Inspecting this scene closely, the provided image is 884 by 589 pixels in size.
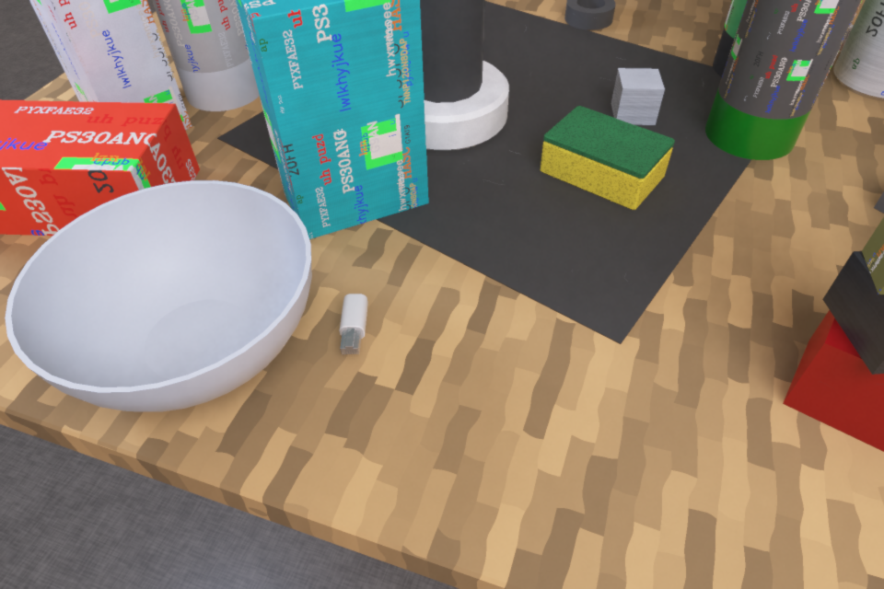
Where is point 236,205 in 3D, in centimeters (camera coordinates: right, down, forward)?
(-14.1, -6.1, 43.3)

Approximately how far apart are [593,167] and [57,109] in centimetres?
42.4

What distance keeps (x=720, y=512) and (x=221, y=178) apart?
45.0 cm

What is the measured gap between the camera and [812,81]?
49.0 centimetres

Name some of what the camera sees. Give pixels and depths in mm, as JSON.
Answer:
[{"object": "plug", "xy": [353, 323], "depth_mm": 409}]

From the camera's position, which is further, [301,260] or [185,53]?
[185,53]

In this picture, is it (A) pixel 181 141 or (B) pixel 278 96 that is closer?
(B) pixel 278 96

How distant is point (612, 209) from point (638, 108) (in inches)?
5.04

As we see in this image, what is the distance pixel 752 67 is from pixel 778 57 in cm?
2.0

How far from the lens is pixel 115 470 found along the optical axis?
138.6cm

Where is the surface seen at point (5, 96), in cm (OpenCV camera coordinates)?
(-171.3, -78.0, 248.0)

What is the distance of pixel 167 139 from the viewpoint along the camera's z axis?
1.607 feet

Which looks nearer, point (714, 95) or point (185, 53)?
point (185, 53)

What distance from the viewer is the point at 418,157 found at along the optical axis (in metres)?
0.474

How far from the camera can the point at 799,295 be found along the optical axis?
1.435 ft

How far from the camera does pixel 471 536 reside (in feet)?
1.079

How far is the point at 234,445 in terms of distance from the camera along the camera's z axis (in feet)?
1.204

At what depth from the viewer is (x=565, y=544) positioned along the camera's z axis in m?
0.325
